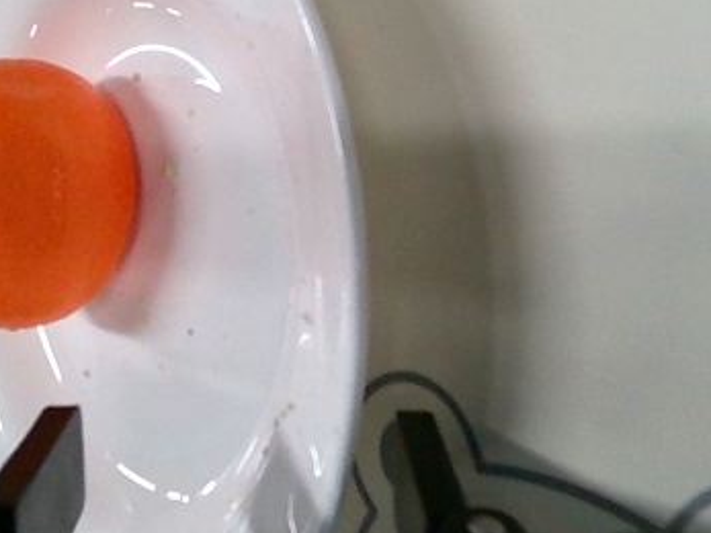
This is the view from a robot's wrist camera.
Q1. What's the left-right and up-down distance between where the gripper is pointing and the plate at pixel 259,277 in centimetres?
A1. right: 0.3 centimeters, up: 3.0 centimeters

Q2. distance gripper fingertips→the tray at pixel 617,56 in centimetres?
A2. 10.5 centimeters

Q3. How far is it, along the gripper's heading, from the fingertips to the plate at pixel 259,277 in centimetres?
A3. 2.1 centimeters

